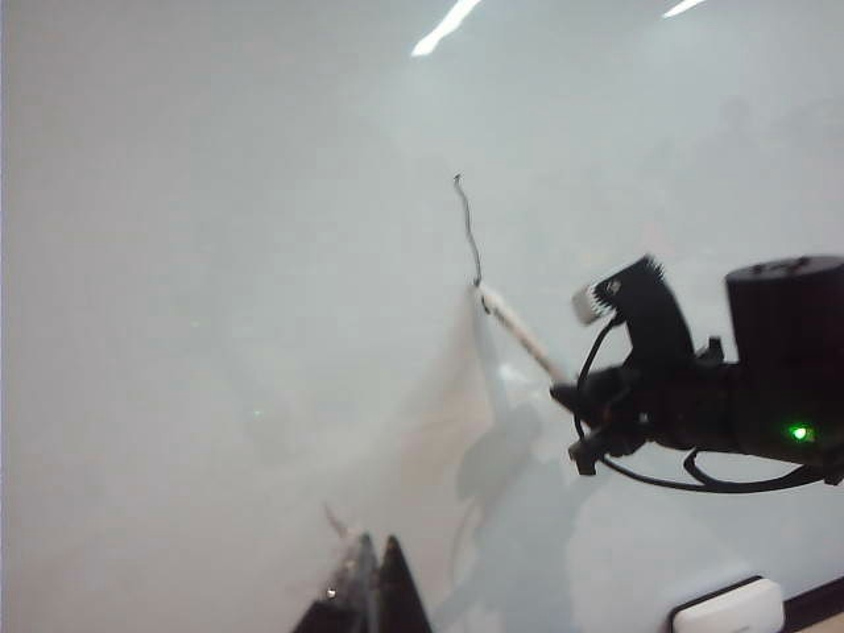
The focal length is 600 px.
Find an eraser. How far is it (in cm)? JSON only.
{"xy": [728, 609], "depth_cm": 63.2}
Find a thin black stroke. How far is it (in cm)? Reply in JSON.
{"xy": [468, 227], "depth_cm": 53.3}
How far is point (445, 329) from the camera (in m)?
0.539
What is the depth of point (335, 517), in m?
0.535
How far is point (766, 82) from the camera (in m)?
0.590
